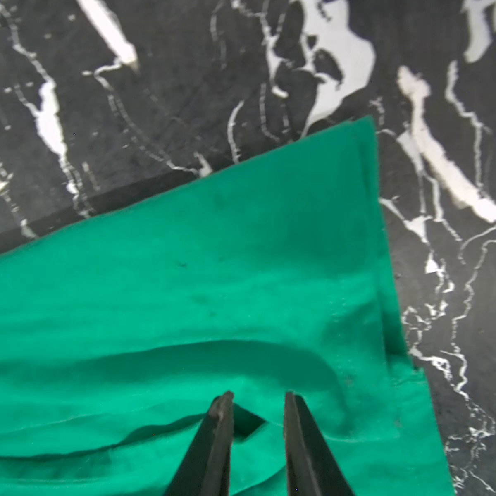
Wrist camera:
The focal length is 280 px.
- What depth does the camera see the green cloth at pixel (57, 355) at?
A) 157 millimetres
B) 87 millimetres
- A) 157 millimetres
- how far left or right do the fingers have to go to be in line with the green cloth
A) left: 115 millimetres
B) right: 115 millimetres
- A) left: 115 millimetres
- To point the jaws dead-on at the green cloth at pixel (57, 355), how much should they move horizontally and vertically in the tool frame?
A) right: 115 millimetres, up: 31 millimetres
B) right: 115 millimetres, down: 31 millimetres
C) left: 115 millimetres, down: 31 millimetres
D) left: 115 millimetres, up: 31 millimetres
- C) left: 115 millimetres, down: 31 millimetres
